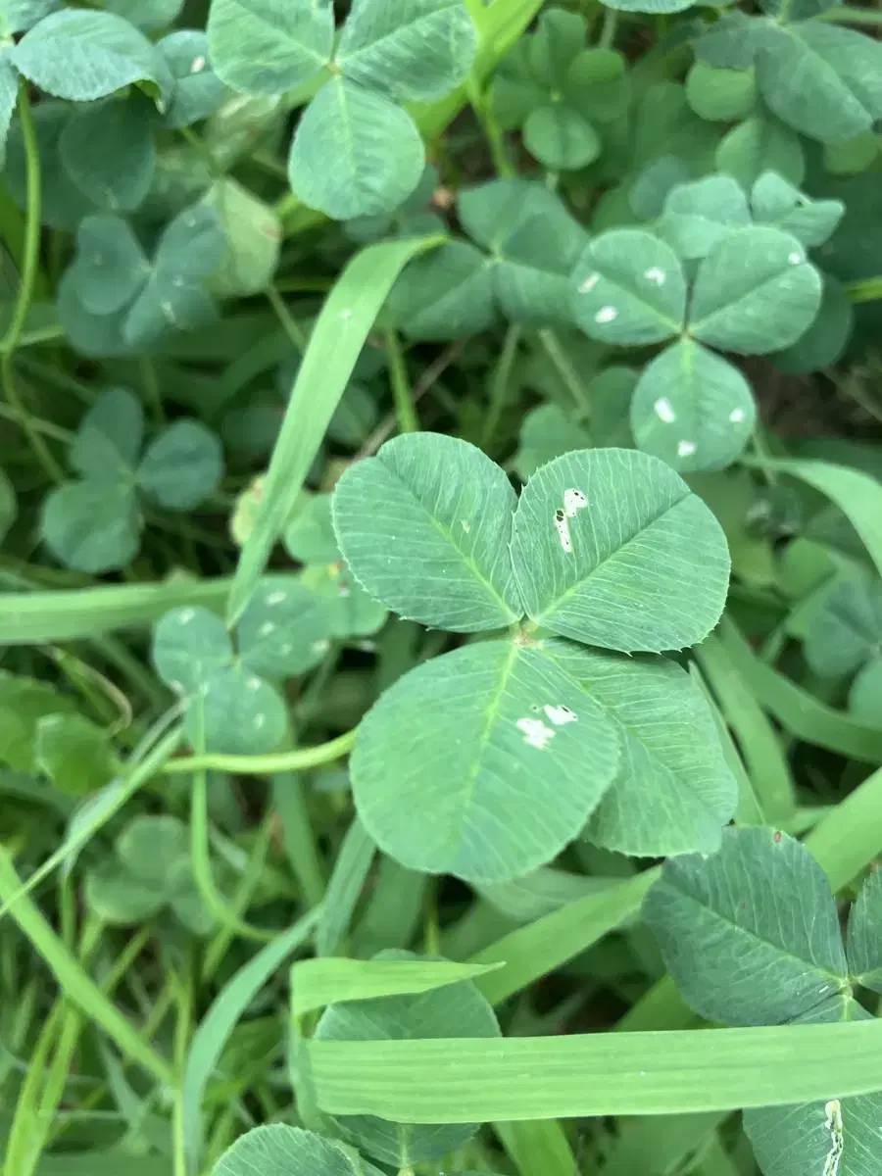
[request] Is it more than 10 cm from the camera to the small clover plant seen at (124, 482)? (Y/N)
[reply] Y
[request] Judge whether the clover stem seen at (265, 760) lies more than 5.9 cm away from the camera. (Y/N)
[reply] Y
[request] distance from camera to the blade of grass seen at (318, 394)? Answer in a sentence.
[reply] It's roughly 13.2 cm from the lens.
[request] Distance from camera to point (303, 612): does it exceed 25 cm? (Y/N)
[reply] N
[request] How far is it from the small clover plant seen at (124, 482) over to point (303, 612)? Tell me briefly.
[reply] Roughly 2.9 cm in a straight line.
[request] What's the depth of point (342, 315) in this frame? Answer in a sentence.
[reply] The camera is 13.4 cm from point (342, 315).
